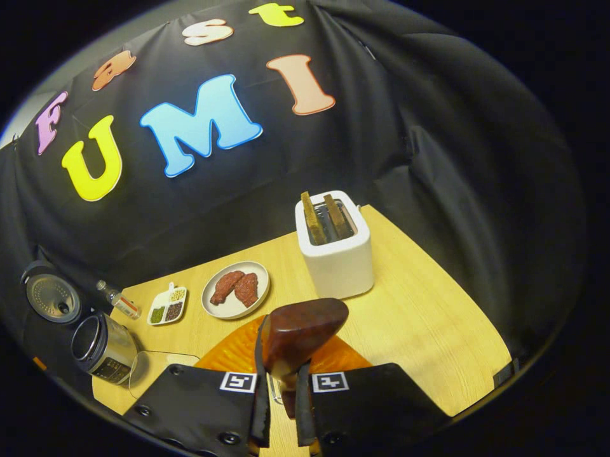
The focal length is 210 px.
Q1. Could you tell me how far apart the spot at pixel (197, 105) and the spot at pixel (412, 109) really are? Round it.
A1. I get 75 cm.

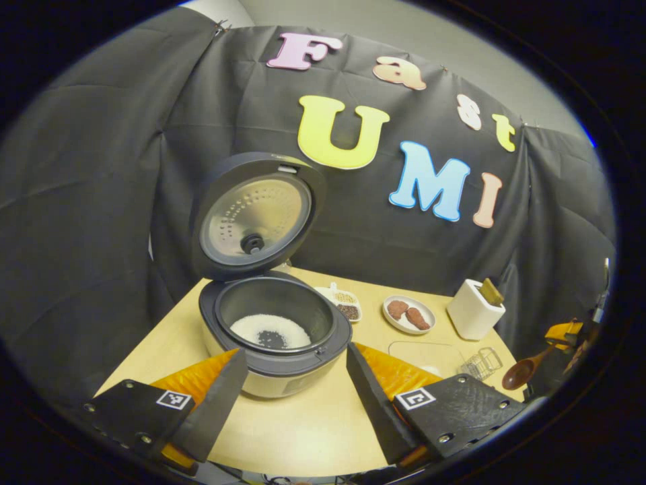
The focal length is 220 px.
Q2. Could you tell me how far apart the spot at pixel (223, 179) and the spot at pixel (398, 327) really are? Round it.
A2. I get 68 cm.

